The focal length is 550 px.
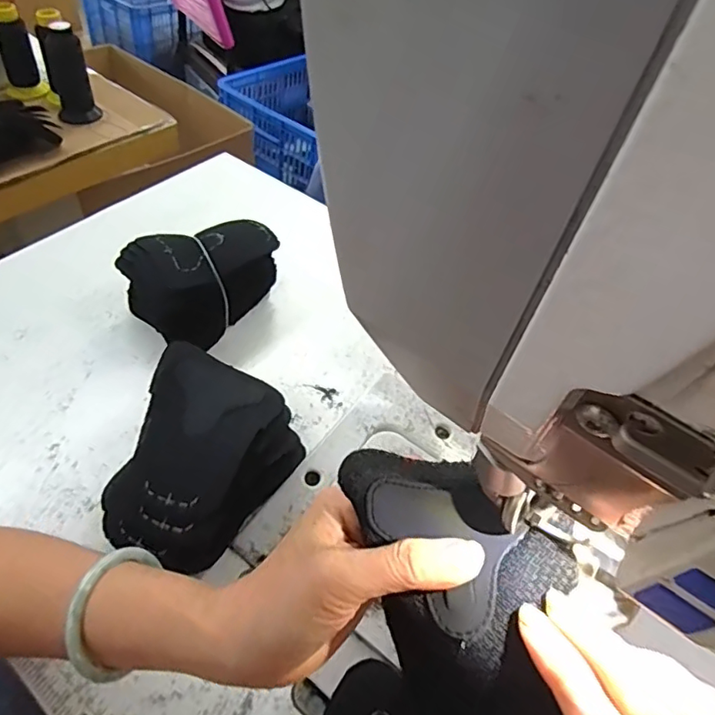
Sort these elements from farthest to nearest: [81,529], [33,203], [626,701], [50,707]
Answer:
[33,203] → [81,529] → [50,707] → [626,701]

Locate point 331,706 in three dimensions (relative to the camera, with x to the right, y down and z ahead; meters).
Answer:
(-0.018, 0.212, 0.354)

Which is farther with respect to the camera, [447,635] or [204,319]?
[204,319]

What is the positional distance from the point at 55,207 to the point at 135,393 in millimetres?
412

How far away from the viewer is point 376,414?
476 millimetres

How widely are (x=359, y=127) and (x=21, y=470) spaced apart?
0.42 m

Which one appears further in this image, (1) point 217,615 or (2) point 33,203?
(2) point 33,203

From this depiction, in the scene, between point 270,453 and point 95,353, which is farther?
point 95,353

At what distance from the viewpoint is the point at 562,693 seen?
20.2cm

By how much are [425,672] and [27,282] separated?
513mm

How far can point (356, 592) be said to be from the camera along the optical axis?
0.23 metres

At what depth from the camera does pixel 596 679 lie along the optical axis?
0.20 meters

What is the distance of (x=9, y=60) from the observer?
0.71 metres

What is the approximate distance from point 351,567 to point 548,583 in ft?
0.26

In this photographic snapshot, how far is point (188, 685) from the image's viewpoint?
0.35 m

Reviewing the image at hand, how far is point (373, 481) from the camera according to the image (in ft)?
0.81

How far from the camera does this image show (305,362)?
0.53 m

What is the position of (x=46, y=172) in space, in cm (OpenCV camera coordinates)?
(-39.9, -23.6, 64.9)

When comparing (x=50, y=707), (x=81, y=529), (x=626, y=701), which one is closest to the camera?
(x=626, y=701)

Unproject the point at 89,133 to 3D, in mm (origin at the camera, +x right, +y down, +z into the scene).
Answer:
(-371, -310, 704)

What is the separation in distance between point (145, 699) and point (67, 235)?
18.45 inches

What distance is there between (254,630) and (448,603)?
0.08m

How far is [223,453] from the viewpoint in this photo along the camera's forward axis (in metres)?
0.39
